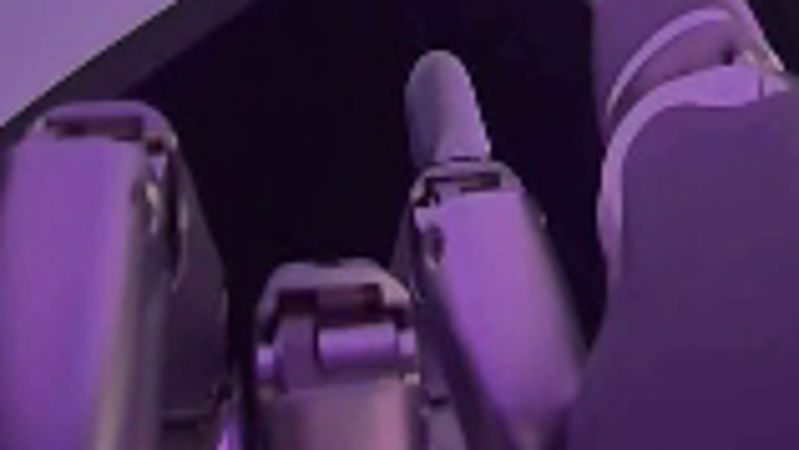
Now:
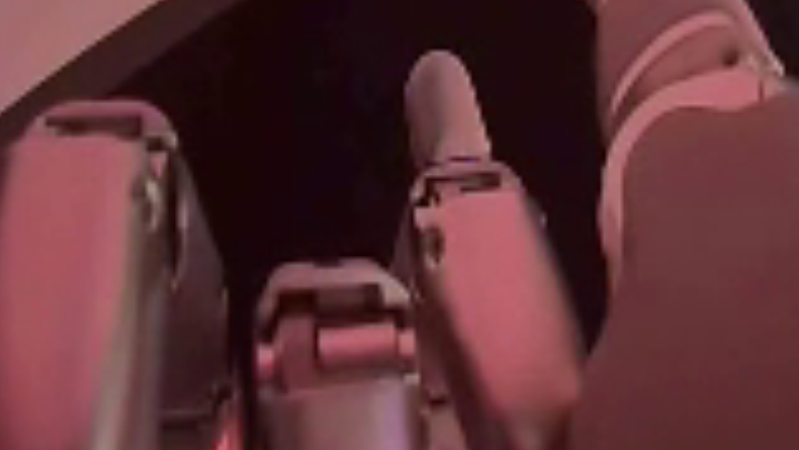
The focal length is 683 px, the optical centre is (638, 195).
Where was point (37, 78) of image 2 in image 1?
[38, 92]
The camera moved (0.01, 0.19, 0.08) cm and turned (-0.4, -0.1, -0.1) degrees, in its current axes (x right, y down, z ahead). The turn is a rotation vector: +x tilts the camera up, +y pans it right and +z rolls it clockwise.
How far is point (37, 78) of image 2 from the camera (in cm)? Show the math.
Same point in image 1: (38, 92)
Lens distortion: too large to triangulate
Depth by eye ≈ 17.8 cm
